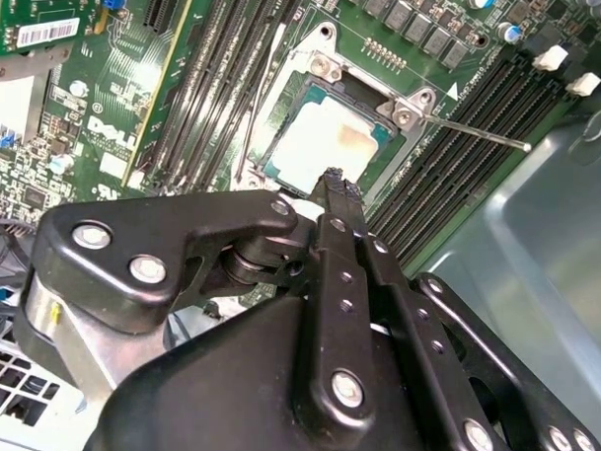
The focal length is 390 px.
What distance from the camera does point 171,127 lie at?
19.7 cm

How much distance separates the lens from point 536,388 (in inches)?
3.66

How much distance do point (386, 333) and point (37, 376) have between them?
0.818 feet

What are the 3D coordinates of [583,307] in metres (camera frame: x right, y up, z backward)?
(0.103, -0.030, -0.140)

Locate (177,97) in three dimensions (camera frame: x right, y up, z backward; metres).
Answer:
(-0.059, 0.062, -0.188)

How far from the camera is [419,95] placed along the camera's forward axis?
0.18 metres

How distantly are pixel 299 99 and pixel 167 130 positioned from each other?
0.226ft

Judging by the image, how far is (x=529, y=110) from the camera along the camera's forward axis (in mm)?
183

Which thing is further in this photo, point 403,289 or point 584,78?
point 584,78

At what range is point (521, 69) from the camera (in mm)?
173

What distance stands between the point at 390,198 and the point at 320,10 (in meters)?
0.10

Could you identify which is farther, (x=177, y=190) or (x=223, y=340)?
(x=177, y=190)

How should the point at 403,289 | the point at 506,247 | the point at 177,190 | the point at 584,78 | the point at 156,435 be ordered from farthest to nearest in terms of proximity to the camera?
the point at 177,190
the point at 506,247
the point at 584,78
the point at 403,289
the point at 156,435

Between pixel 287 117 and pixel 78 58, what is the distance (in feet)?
0.34

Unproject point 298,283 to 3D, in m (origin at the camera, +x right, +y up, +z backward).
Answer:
(-0.001, -0.016, -0.106)

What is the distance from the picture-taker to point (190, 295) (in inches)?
3.86

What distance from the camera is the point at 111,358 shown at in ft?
0.21

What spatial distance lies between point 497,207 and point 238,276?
0.16 metres

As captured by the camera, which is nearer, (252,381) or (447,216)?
(252,381)

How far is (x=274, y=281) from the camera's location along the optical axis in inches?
4.40

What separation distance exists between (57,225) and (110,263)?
0.01 meters

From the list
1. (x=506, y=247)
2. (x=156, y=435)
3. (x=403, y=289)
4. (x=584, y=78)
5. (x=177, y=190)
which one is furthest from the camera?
(x=177, y=190)

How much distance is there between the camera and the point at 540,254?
0.17 m
